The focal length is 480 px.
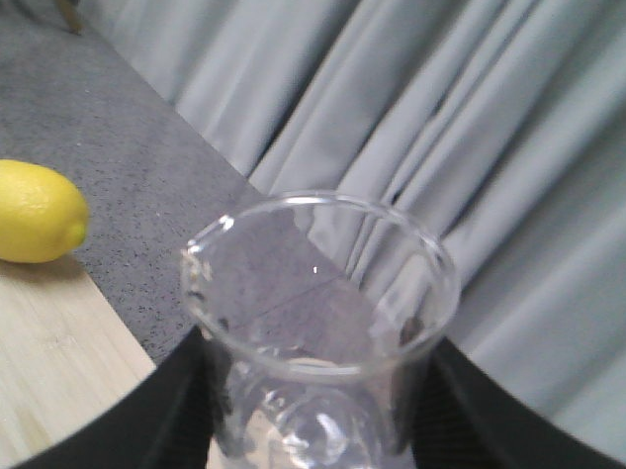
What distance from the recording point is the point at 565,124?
1.538 feet

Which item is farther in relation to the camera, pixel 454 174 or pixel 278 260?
pixel 454 174

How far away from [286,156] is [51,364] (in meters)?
0.417

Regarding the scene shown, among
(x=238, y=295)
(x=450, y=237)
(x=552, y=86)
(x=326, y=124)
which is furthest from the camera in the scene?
(x=326, y=124)

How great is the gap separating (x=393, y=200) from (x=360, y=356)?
0.472 meters

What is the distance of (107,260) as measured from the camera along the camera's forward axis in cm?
41.0

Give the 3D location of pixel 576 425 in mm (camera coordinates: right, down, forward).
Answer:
(279, 202, 519)

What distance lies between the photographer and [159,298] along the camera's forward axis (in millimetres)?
407

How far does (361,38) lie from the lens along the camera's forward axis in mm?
556

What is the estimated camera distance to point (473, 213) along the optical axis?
54.3cm

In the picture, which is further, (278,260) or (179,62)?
(179,62)

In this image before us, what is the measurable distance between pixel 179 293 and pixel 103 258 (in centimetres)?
6.8

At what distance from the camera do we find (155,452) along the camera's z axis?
0.224ft

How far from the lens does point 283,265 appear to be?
0.098 m

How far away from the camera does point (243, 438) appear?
0.074 m

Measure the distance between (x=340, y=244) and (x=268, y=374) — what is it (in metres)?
0.043

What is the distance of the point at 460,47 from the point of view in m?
0.501

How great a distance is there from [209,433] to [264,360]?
47mm

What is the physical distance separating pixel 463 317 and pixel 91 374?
0.402 metres

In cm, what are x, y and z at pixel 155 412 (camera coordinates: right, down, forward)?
(-2.4, 2.8, 7.7)

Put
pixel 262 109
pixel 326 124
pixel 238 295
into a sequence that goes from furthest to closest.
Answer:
pixel 262 109 > pixel 326 124 > pixel 238 295

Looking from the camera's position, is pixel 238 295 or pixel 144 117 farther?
pixel 144 117

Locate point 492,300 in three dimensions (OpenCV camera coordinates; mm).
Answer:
(200, 73, 540)
